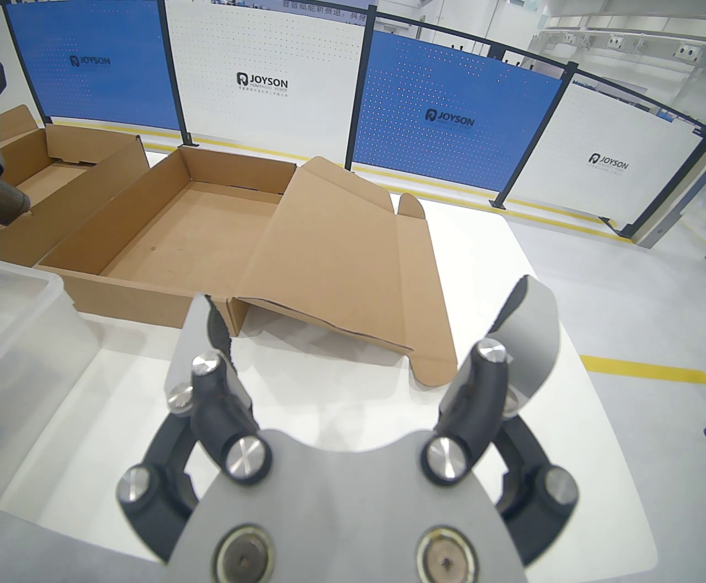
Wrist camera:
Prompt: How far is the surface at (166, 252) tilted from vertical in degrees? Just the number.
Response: 88

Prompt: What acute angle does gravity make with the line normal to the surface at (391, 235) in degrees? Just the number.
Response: 20

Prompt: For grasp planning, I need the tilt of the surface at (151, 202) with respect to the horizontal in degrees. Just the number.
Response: 86

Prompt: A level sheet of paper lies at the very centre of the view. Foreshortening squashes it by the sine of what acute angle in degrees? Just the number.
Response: 49

